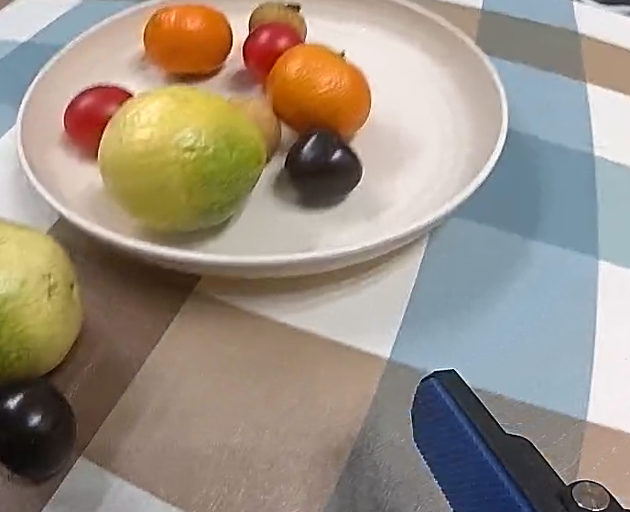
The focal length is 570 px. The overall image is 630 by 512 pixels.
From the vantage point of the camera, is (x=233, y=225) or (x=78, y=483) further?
(x=233, y=225)

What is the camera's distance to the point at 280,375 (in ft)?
0.535

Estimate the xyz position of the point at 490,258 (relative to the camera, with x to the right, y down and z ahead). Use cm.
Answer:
(6.3, 0.2, 19.5)

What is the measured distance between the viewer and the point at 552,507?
0.074 meters

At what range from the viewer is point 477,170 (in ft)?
0.641

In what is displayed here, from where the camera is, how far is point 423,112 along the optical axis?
0.243m

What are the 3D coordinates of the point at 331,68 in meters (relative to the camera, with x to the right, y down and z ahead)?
(0.008, -0.071, 0.208)

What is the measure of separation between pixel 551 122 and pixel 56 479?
9.96 inches

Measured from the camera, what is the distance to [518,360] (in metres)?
0.168

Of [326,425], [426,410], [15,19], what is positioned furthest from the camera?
[15,19]

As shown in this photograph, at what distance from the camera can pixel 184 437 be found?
14.8 cm

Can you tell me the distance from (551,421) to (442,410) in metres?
0.070

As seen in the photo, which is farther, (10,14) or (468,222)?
(10,14)

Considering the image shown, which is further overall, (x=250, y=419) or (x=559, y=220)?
(x=559, y=220)

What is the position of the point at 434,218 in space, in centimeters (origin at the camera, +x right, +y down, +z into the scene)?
(3.7, -1.1, 17.0)

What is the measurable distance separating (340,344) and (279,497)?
0.168 ft

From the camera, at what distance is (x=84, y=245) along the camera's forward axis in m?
0.194

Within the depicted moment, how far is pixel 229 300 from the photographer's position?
0.591 feet

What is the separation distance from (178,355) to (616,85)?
275 mm

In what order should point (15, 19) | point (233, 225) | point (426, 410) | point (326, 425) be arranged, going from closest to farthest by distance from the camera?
1. point (426, 410)
2. point (326, 425)
3. point (233, 225)
4. point (15, 19)

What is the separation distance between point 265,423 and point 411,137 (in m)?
0.137

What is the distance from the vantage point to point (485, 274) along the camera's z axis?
0.190 meters

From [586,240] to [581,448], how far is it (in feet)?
0.280
